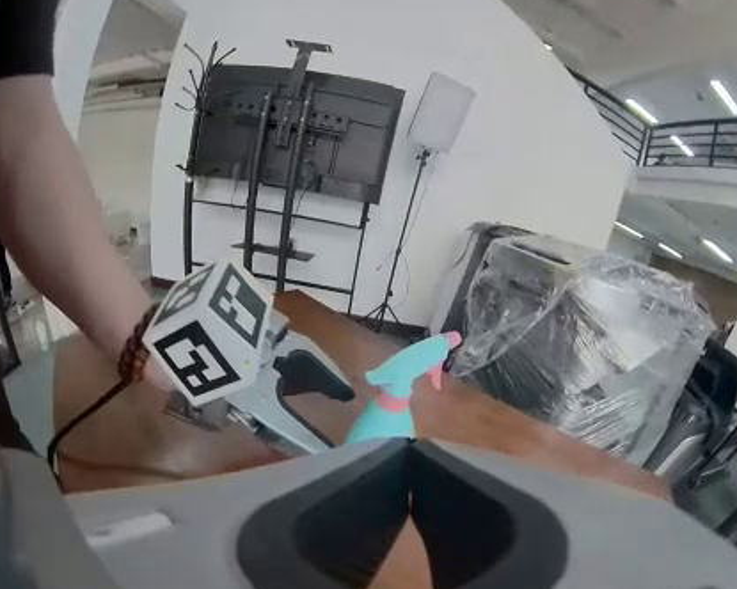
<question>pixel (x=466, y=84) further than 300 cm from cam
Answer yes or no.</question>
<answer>No</answer>
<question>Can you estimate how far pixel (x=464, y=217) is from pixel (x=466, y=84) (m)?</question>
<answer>About 0.859 m, straight-line.</answer>
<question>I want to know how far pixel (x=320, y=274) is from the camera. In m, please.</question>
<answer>It's roughly 1.740 m from the lens.</answer>
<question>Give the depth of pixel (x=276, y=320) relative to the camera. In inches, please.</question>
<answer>I'd say 9.0 in.</answer>
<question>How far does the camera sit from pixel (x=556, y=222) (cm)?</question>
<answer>Around 170.8 cm.</answer>
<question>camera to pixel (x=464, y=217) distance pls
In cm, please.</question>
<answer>Looks like 164.8 cm.</answer>
